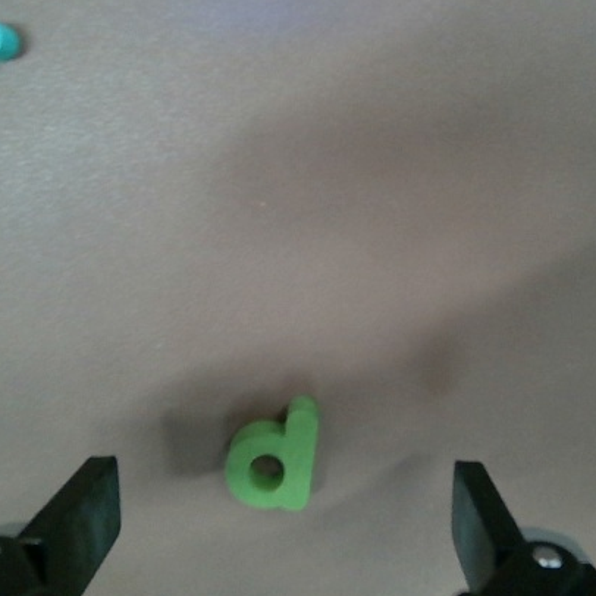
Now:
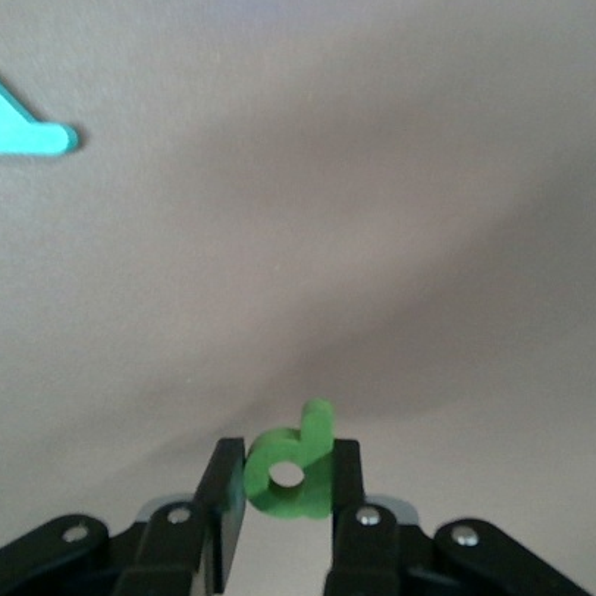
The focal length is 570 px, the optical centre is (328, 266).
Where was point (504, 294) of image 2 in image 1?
[561, 245]
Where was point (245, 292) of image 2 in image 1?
[225, 237]
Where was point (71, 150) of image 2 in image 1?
[7, 55]
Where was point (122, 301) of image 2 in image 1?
[78, 246]
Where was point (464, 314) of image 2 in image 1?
[507, 271]
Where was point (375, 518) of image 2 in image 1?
on the gripper
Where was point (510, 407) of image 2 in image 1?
[569, 396]
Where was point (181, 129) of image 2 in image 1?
[141, 28]
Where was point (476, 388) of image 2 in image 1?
[523, 369]
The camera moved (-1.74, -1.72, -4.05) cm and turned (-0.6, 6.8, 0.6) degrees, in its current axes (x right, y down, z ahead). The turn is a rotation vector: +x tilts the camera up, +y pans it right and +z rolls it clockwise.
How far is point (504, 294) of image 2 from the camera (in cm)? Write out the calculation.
In image 1: (561, 245)
Lens distortion: small
With the camera's turn undone = (561, 245) rotated by (0.6, -6.8, -0.6) degrees = (485, 238)
Parallax in y = 238 - 294 = -56 px
Pixels from centre = 238 - 266 = -28 px
Depth = (focal length * move down - pixels from centre * move ahead) / parallax = (570 * (-1.72) - (-28) * (-4.05)) / (-56) = (-980.4 - 113.4) / (-56) = -1093.8 / (-56) = 19.5 cm
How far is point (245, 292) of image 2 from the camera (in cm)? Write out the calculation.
In image 1: (225, 237)
Lens distortion: small
With the camera's turn undone = (225, 237) rotated by (0.6, -6.8, -0.6) degrees = (153, 232)
Parallax in x = 153 - 245 = -92 px
Pixels from centre = 153 - 328 = -175 px
Depth = (focal length * move right - pixels from centre * move ahead) / parallax = (570 * (-1.74) - (-175) * (-4.05)) / (-92) = (-991.8 - 708.75) / (-92) = -1700.55 / (-92) = 18.5 cm
